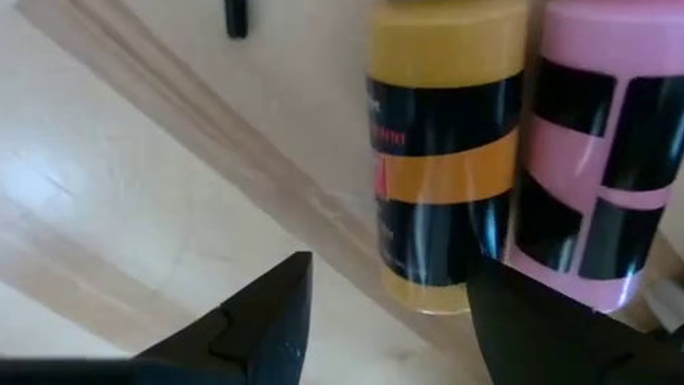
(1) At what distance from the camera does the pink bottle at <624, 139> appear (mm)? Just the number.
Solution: 89
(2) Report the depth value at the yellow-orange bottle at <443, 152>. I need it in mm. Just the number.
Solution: 92
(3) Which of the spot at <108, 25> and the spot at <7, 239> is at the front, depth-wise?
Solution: spot at <108, 25>
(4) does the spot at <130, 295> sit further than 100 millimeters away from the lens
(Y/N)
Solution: Y
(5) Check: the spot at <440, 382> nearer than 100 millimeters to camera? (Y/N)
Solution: N
